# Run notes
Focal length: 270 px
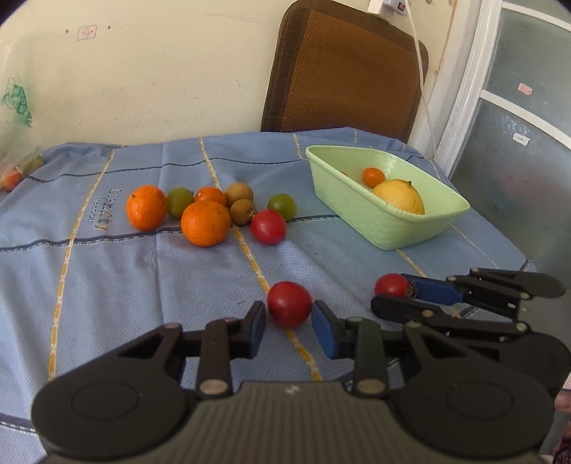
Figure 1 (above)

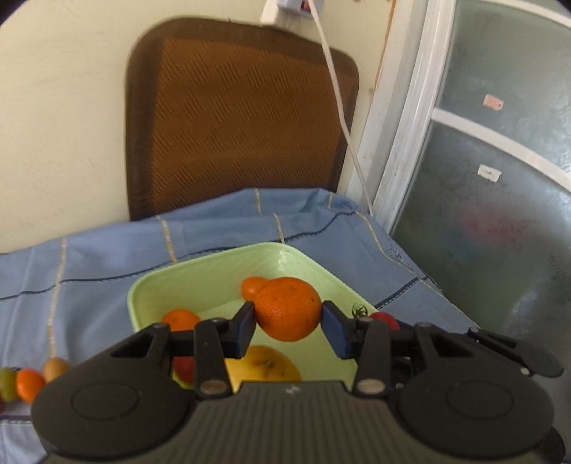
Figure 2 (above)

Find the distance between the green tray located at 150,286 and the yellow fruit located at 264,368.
About 4.8 in
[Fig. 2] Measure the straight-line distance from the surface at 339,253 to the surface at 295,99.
About 9.6 in
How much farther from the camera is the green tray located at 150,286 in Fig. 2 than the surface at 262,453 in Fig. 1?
6.3 in
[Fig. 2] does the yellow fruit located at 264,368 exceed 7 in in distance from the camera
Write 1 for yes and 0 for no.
0
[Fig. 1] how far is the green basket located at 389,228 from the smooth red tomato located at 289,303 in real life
About 5.3 in
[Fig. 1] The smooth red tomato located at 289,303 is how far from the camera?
About 5.6 in
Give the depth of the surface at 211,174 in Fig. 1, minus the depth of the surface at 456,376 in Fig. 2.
10.0 in
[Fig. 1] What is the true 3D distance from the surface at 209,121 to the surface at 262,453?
About 18.5 in
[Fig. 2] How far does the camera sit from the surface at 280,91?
About 13.3 in
